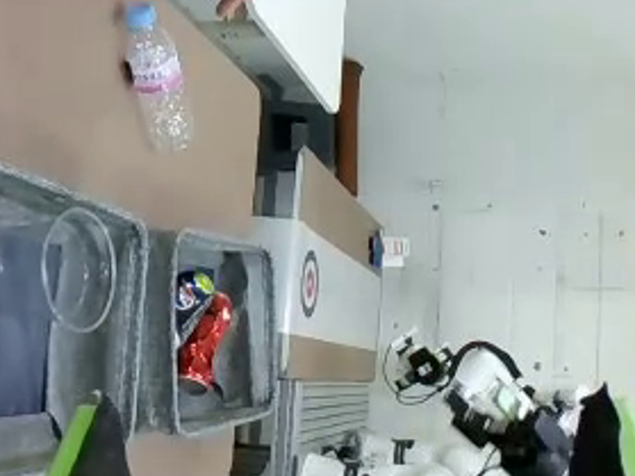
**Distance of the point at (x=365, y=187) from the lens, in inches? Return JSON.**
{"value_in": 148.3}

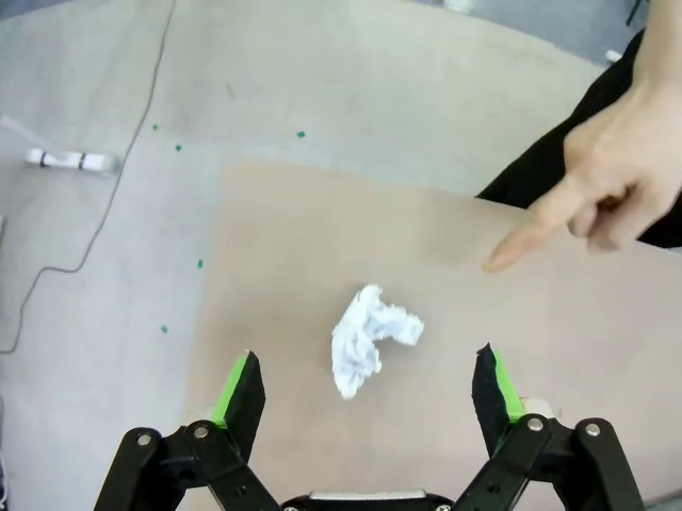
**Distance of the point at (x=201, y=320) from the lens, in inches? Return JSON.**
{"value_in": 11.4}

